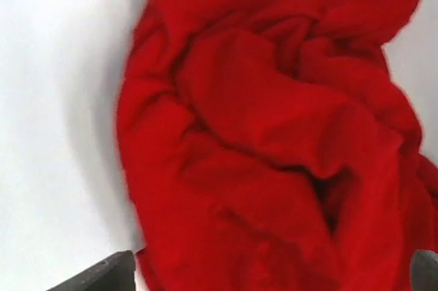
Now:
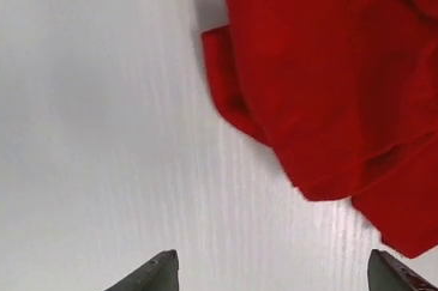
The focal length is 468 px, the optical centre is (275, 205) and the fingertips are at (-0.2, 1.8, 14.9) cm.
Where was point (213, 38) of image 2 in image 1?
[141, 256]
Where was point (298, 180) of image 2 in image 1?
out of view
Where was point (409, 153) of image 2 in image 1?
out of view
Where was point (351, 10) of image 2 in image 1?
[215, 231]
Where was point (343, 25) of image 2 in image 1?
[216, 238]
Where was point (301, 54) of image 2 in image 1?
[193, 259]
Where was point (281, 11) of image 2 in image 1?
[175, 238]
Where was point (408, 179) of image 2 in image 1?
out of view
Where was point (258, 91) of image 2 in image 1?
[170, 285]
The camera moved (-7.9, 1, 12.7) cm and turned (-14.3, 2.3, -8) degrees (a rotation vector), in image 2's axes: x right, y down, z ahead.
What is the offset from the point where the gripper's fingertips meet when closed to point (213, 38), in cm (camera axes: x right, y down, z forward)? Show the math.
In image 1: (141, 256)
Lens distortion: small
Without the rotation = (141, 256) rotated by (14.3, -2.3, 8) degrees = (121, 118)
Parallax in x = 121 - 213 = -92 px
Pixels from centre = 121 - 275 = -154 px
Depth = (focal length * move right - pixels from centre * move ahead) / parallax = (468 * (-7.9) - (-154) * 12.7) / (-92) = (-3697.2 - (-1955.8)) / (-92) = -1741.4 / (-92) = 18.9 cm
Right of the camera = (x - centre x) * depth / focal length = (213 - 275) * 18.9 / 468 = -2.5 cm
Down from the camera = (y - centre y) * depth / focal length = (38 - 205) * 18.9 / 468 = -6.7 cm
Offset = (right, down, depth) - fingertips = (-2.5, -6.7, 18.9) - (-0.2, 1.8, 14.9) = (-2.3, -8.5, 4.0) cm
Would the fingertips close on that exact spot? no
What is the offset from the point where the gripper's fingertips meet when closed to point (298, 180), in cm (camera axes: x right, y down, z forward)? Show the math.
In image 1: out of view, so can't triangulate
Depth ≈ 20.7 cm
Right of the camera = (x - centre x) * depth / focal length = (298 - 275) * 20.7 / 468 = 1.0 cm
Down from the camera = (y - centre y) * depth / focal length = (180 - 205) * 20.7 / 468 = -1.1 cm
Offset = (right, down, depth) - fingertips = (1.0, -1.1, 20.7) - (-0.2, 1.8, 14.9) = (1.2, -2.9, 5.8) cm
Would the fingertips close on that exact spot? no
